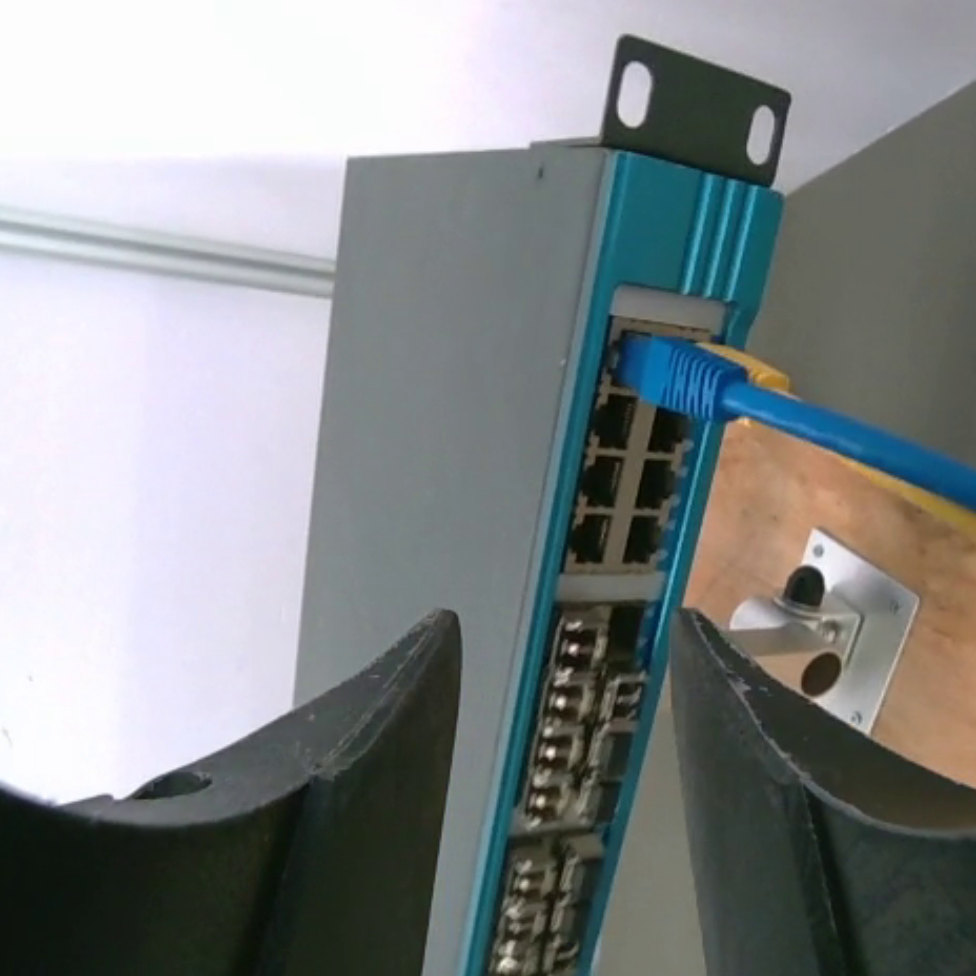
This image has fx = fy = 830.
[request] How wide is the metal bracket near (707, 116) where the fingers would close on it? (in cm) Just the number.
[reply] 2.0
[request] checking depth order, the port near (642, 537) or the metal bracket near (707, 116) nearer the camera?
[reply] metal bracket
